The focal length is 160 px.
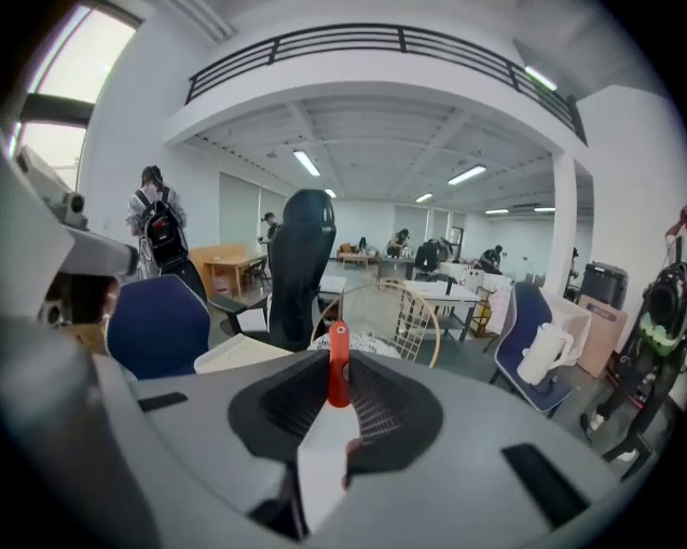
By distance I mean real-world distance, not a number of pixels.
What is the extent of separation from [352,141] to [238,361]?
2.911 metres

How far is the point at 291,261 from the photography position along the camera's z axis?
2.064ft

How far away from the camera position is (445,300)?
1.380 m

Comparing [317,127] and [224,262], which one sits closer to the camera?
[317,127]

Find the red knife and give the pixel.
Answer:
[339, 369]

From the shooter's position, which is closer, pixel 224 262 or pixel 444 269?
pixel 224 262

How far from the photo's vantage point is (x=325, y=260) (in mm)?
948

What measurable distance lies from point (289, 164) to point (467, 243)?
237.30 inches

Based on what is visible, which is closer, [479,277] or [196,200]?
[196,200]

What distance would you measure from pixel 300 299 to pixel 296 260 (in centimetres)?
22.6

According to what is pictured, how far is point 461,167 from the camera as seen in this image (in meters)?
2.685

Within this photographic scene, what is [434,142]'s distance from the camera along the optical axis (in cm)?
198.9

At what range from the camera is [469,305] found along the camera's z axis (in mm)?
1380

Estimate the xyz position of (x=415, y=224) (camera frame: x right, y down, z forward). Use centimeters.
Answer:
(237.7, -162.8, 498.6)

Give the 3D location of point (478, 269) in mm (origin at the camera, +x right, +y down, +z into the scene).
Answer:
(4027, -152, 4078)

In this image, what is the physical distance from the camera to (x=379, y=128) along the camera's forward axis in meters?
1.986

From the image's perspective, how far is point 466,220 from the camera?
4.688 meters

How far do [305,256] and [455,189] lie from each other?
5.408 m
